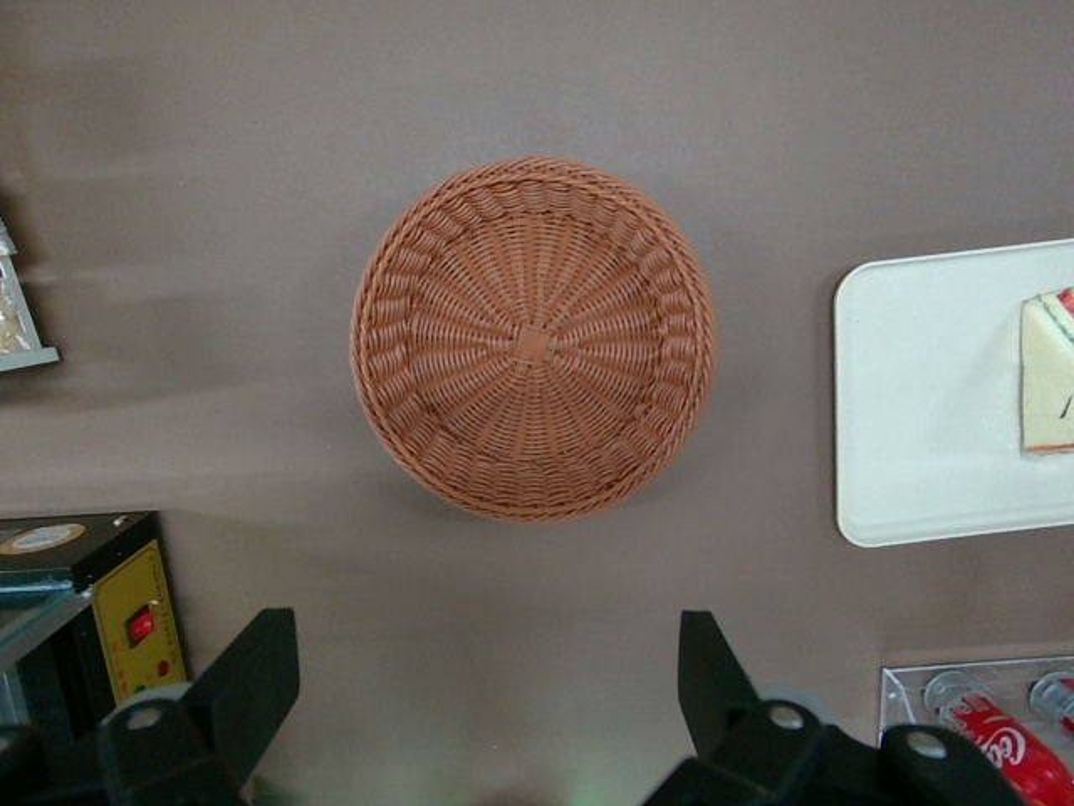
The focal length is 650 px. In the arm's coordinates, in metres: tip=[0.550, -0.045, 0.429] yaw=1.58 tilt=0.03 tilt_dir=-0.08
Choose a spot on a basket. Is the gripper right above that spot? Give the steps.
Basket: at (534, 319)
Going straight down, the gripper lands at: (526, 377)
Offset right in the picture ≈ 0.007 m
Offset up in the picture ≈ 0.050 m
Picture right, in the arm's axes = (cos(yaw), sin(yaw)) = (cos(1.58), sin(1.58)) = (-0.009, 1.000)
Picture up, in the arm's axes = (-sin(yaw), cos(yaw)) = (-1.000, -0.009)
Move = offset right × picture right + offset up × picture up = 0.007 × (-0.009, 1.000) + 0.050 × (-1.000, -0.009) = (-0.050, 0.007) m
New position = tip + move = (0.550, -0.045) + (-0.050, 0.007) = (0.500, -0.038) m
Distance to move = √((-0.050)² + 0.007²) = 0.050 m
Lined up (within 0.02 m)? 0.050 ≥ 0.02, so no
